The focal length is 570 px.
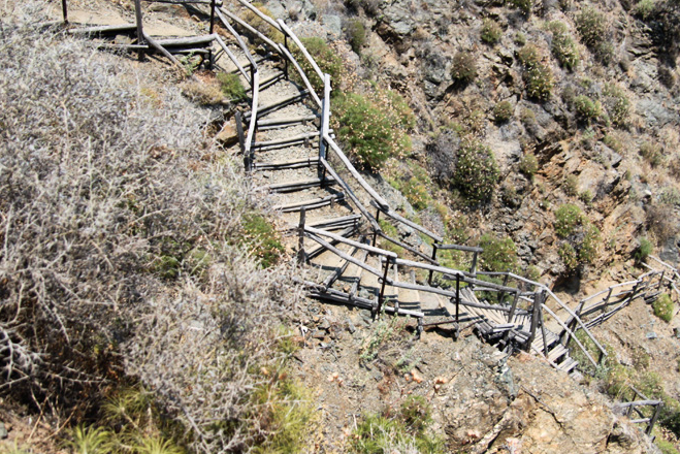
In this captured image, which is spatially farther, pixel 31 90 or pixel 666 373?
pixel 666 373

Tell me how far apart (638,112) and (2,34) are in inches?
755

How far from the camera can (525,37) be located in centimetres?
1667

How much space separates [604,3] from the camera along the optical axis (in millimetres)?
19741

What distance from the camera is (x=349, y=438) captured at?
5811 mm

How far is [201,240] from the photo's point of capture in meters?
5.68

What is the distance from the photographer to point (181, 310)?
4.78m

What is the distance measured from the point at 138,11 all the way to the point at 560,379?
8.71m

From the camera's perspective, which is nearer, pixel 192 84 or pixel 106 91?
pixel 106 91

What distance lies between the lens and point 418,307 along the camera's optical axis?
8.00m

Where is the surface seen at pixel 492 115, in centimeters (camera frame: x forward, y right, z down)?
(1537, 423, -310)

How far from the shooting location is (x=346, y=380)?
6729mm

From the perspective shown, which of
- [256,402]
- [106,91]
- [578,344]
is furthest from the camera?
[578,344]

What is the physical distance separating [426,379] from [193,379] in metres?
3.44

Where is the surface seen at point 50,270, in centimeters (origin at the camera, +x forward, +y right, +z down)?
(426, -202, 30)

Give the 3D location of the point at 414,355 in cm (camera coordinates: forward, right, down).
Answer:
(727, 96, 164)

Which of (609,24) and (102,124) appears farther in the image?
(609,24)

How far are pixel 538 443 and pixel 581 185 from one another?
10654 millimetres

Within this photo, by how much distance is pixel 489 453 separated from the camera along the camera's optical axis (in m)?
6.80

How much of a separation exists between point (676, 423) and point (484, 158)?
27.0 ft

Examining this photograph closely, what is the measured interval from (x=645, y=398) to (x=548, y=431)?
7453 mm

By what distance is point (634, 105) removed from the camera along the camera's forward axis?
62.5ft

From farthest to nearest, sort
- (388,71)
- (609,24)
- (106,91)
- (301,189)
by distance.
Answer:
(609,24) > (388,71) > (301,189) > (106,91)
